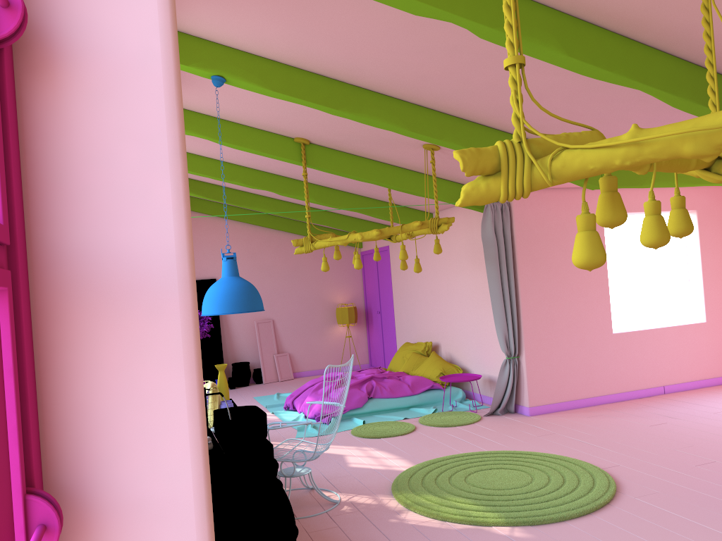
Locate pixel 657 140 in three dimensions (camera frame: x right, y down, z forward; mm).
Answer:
(813, -377, 1715)

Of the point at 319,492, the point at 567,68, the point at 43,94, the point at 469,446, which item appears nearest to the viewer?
the point at 43,94

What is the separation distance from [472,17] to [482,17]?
0.23 feet

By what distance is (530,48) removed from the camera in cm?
390

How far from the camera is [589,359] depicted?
8.36 m

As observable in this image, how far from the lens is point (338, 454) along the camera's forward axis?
6920 mm

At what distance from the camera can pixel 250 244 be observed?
42.5ft

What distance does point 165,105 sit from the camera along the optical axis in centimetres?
83

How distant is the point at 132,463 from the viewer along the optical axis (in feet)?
2.63

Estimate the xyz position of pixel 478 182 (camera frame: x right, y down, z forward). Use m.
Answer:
(0.38, -0.31, 2.03)

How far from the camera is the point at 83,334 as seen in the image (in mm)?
787

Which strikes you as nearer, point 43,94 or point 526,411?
point 43,94

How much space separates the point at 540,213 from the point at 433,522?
4.72 metres

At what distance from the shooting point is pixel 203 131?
281 inches

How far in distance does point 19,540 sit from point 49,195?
1.32 feet

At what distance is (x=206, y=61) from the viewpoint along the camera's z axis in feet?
17.0

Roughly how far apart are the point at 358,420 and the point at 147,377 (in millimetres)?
7724

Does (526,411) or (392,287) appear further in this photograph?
(392,287)

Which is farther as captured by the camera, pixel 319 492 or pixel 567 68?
pixel 319 492

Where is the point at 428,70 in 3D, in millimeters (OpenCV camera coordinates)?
(545, -1675, 5057)

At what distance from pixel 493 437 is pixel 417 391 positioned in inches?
84.7

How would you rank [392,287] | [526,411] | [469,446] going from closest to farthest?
[469,446], [526,411], [392,287]

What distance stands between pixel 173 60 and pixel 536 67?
435cm
